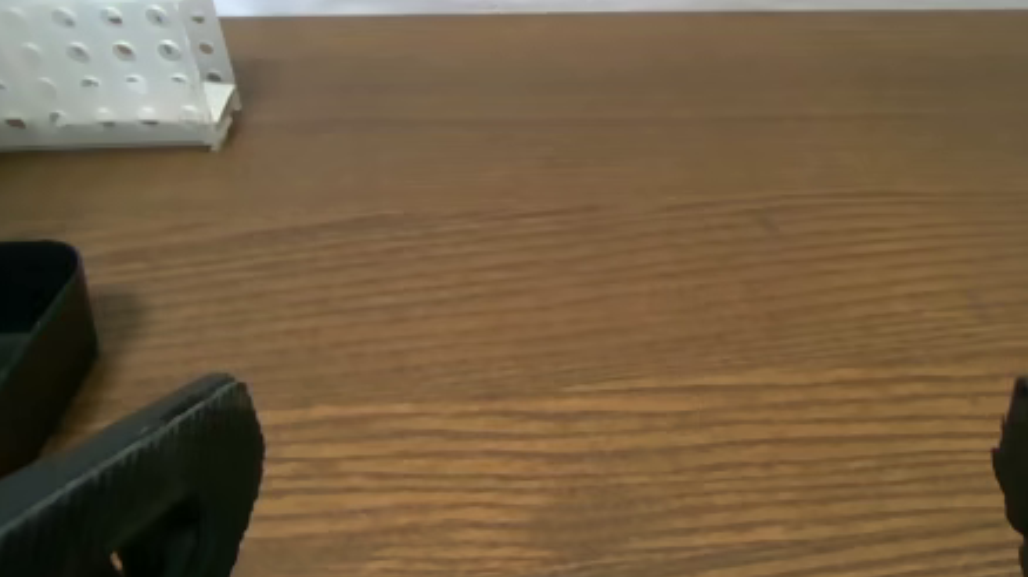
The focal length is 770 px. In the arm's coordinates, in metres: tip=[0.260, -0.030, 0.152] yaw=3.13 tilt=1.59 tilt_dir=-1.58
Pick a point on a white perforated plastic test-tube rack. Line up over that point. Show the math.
White perforated plastic test-tube rack: at (55, 52)
Where the gripper would land: below the picture
Offset right in the picture: about -0.313 m
Offset up in the picture: about 0.281 m
Picture right, in the arm's axes = (cos(yaw), sin(yaw)) = (cos(3.13), sin(3.13)) = (-1.000, 0.012)
Picture up, in the arm's axes = (-sin(yaw), cos(yaw)) = (-0.012, -1.000)
Move = offset right * picture right + offset up * picture up = -0.313 * (-1.000, 0.012) + 0.281 * (-0.012, -1.000) = (0.310, -0.285) m
Target = tip + move = (0.260, -0.030) + (0.310, -0.285) = (0.570, -0.315) m
Length of the move = sqrt(0.310^2 + (-0.285)^2) = 0.421 m
Lined up already (within 0.02 m)? 0.421 >= 0.02, so no
